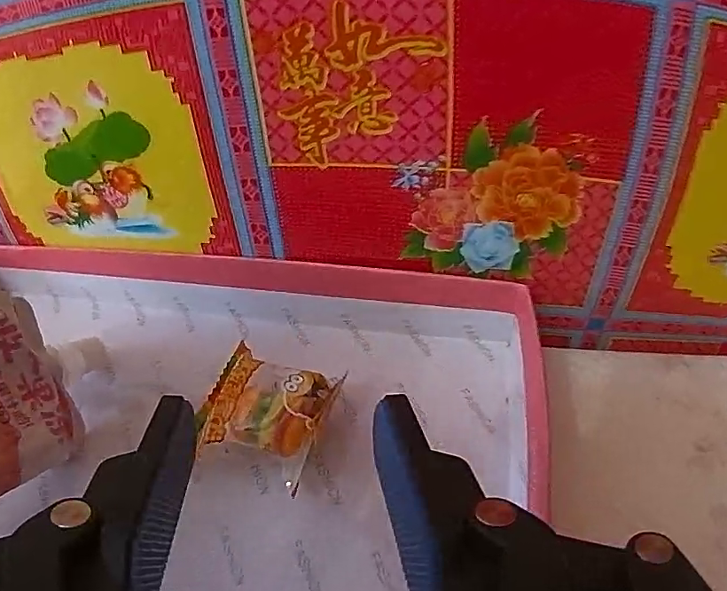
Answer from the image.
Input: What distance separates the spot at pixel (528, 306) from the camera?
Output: 202 millimeters.
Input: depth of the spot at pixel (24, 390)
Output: 162 millimeters.
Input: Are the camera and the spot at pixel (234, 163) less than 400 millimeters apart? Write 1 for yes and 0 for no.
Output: 1
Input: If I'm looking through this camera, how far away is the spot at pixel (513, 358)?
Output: 214 millimeters.
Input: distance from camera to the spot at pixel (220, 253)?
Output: 230 millimeters.
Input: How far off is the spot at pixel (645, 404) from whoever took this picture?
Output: 207 millimeters.
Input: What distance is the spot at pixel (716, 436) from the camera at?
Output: 189 millimeters.
